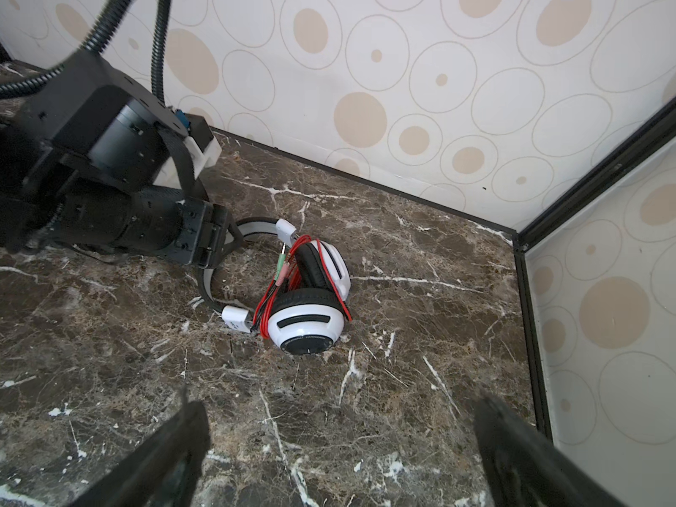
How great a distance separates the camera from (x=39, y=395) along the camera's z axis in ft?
1.089

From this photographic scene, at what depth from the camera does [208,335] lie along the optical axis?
0.394 meters

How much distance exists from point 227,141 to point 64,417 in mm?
473

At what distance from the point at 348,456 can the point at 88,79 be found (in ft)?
1.347

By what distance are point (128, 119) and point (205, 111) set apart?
49.2 cm

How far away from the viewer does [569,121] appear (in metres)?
0.447

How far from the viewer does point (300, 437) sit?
354 millimetres

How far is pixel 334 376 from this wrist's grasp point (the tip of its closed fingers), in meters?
0.321

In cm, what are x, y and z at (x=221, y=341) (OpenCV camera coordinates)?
(-15.8, 11.2, 39.3)

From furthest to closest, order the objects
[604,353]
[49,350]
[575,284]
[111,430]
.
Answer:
1. [575,284]
2. [604,353]
3. [49,350]
4. [111,430]

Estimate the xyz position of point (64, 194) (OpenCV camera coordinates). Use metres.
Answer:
(-0.181, -0.037, 0.192)

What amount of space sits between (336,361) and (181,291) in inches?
9.57

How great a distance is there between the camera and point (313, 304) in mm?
337

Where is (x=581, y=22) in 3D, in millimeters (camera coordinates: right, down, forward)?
(314, -279, 356)

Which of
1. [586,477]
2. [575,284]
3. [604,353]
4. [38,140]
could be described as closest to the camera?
[586,477]

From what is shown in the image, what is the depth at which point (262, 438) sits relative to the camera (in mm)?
347

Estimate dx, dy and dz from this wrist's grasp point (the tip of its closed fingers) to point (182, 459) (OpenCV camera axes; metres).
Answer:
(-0.045, 0.005, -0.013)

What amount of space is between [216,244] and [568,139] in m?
0.568

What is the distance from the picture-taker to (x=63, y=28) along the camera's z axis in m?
0.546

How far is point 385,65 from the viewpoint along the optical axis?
0.458 m

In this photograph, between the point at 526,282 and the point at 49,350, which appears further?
the point at 526,282

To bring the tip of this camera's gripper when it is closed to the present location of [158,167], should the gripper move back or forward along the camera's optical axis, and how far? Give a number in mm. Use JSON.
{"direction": "forward", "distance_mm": 118}

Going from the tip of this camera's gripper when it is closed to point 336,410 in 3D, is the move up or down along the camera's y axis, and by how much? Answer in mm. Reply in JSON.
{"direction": "down", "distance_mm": 143}

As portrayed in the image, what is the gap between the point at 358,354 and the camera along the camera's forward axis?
0.416 metres

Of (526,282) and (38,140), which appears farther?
(526,282)

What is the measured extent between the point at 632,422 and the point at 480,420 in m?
0.451

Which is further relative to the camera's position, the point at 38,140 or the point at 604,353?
the point at 604,353
